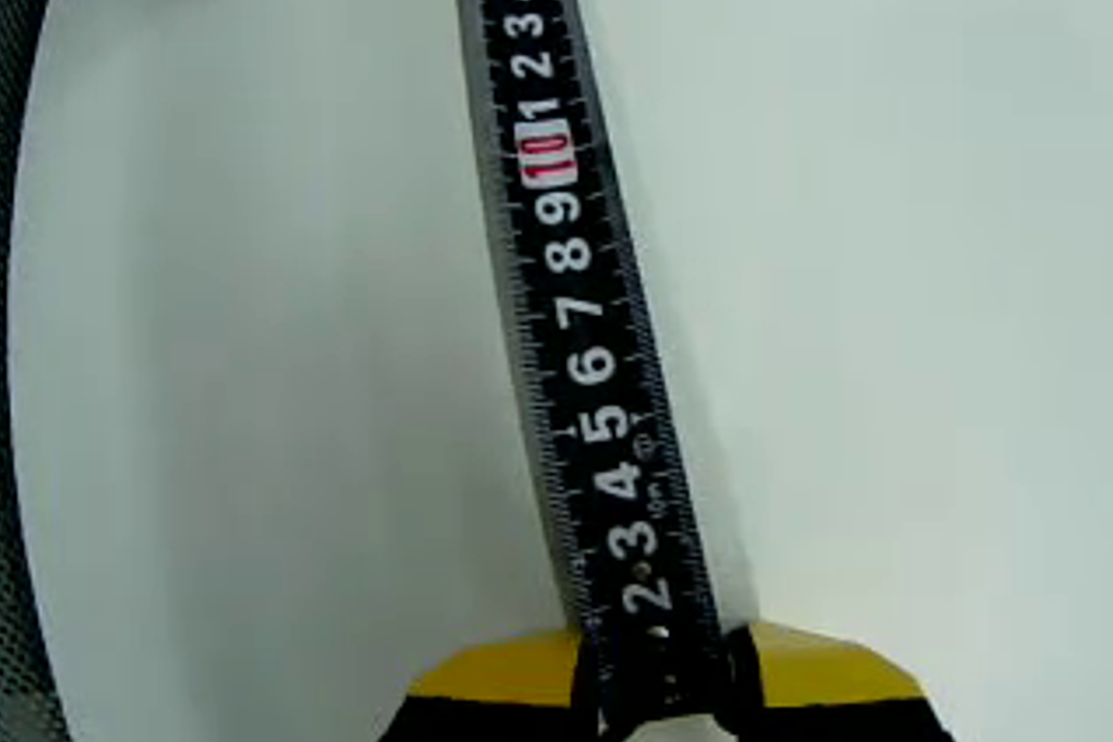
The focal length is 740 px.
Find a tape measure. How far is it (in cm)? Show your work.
Location: (586, 348)
Edges: (497, 270), (627, 241)
Size in the image = √((627 - 497)² + (270 - 241)²) = 133 px
Physical size ≈ 2.3 cm
Depth = focal length · physical size / size in the image = 740 · 2.3 / 133 = 12.8 cm
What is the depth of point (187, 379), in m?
0.142
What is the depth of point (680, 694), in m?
0.108
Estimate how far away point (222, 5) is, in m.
0.164
